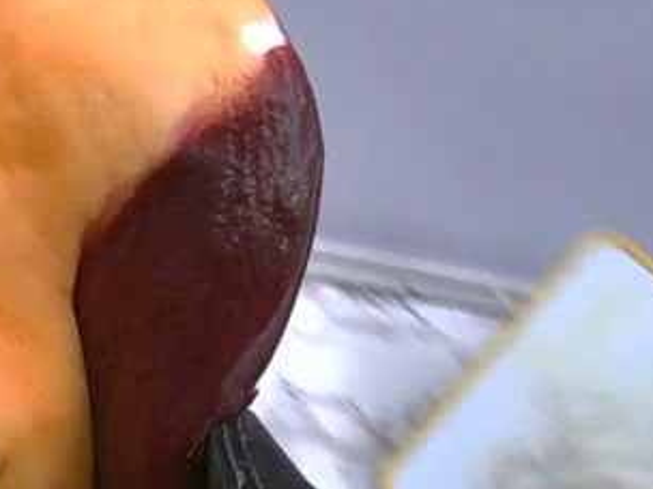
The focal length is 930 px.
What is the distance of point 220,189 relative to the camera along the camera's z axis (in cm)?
11.5

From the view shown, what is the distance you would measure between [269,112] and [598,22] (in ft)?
1.500

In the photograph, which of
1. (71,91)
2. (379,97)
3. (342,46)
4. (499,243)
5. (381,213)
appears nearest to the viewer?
(71,91)

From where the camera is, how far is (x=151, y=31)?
113 millimetres

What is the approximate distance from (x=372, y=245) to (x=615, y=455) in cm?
22.6

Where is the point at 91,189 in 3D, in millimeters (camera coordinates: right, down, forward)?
(-29, -7, 112)

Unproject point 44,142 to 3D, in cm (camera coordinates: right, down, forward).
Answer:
(-3.4, -1.2, 11.0)

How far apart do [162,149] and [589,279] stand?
0.501m

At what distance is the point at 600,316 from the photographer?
0.586 metres

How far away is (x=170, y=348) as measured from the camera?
0.381ft

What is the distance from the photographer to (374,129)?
23.66 inches

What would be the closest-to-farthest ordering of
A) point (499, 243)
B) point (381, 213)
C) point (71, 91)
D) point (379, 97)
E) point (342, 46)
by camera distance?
point (71, 91) < point (342, 46) < point (379, 97) < point (381, 213) < point (499, 243)

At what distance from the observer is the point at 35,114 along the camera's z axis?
4.28 inches

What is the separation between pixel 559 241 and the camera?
757mm

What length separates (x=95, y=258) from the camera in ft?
0.372

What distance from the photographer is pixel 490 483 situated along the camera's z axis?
0.590 meters

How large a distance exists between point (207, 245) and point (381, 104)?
1.559 feet

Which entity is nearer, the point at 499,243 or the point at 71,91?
the point at 71,91

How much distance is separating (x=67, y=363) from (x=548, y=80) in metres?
0.502

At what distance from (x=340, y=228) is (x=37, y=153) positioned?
0.593 metres

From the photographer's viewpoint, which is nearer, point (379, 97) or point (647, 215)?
point (379, 97)

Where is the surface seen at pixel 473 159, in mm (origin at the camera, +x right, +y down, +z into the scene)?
(92, -54, 644)

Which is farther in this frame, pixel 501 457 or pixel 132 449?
pixel 501 457
